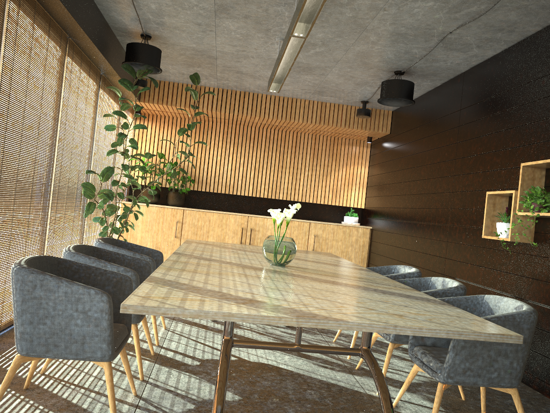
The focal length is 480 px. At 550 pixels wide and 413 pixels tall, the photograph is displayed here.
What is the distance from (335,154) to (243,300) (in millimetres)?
7981

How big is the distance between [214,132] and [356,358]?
6.19m

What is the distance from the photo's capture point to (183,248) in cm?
468

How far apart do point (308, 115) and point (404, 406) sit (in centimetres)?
610

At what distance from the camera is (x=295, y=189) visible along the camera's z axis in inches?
399

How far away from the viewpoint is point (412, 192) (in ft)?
25.1

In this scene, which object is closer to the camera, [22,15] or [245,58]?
[22,15]

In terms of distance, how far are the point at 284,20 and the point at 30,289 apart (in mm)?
3908

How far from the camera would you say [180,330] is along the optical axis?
5.12 meters

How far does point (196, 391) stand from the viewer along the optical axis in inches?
139

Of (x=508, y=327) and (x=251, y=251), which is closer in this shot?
(x=508, y=327)

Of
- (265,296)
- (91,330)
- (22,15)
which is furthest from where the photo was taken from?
(22,15)

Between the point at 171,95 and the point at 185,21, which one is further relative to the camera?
the point at 171,95

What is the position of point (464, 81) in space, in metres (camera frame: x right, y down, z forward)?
(2.51, -1.66, 6.31)

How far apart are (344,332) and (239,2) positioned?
3.95 meters

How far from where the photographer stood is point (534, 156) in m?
4.71

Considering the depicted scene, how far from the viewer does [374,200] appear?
9489mm

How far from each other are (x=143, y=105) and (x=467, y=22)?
5.88 m

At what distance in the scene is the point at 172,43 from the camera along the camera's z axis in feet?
21.2

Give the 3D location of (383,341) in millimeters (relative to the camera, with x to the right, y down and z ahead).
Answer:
(1269, 1578, 5585)

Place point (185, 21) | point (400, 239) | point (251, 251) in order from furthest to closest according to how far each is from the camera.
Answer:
point (400, 239) → point (185, 21) → point (251, 251)

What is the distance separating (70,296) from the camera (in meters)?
2.68

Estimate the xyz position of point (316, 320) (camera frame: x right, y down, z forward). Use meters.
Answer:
(0.18, 0.50, 2.09)
